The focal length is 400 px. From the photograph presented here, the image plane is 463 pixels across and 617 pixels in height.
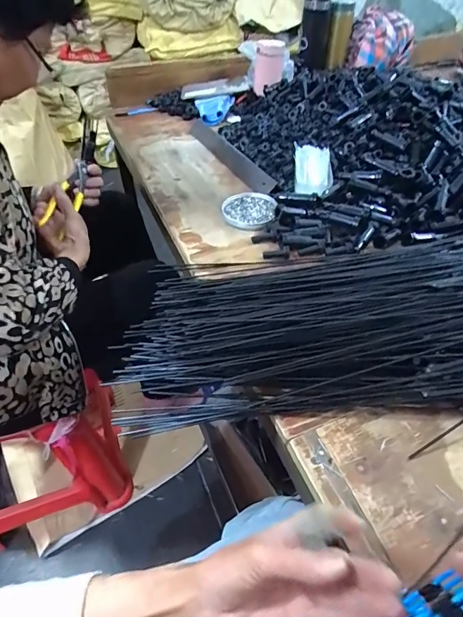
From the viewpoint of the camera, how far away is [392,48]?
0.983 meters

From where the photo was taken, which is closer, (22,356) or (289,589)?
(289,589)

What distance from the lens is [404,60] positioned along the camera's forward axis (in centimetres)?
101.3

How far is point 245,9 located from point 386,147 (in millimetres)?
1492

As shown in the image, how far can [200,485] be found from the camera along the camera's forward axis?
108.5 cm

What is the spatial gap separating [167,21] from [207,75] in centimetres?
91.8

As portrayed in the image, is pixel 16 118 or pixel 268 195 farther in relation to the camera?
pixel 16 118

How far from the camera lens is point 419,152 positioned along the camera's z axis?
2.129ft

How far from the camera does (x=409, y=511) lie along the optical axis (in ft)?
1.104

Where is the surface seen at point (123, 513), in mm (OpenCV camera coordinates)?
(-281, 533, 1035)

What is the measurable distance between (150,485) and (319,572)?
2.927ft

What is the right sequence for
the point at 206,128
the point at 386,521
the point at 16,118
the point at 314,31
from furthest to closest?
1. the point at 16,118
2. the point at 314,31
3. the point at 206,128
4. the point at 386,521

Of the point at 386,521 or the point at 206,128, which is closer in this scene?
the point at 386,521

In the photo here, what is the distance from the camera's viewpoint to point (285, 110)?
805 mm

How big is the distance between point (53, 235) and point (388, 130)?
0.617 metres

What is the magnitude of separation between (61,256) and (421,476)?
61.3 cm

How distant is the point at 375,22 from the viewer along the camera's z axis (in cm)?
96.5

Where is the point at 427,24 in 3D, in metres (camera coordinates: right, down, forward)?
(1.068, -1.551, 2.168)

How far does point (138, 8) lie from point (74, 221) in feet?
5.302

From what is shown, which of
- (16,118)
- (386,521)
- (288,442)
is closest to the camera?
(386,521)

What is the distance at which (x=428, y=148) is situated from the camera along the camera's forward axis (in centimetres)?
64.8

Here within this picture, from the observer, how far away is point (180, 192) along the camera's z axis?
2.241 ft

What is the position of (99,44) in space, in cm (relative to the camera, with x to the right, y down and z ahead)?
(-59.1, -118.4, 178.4)
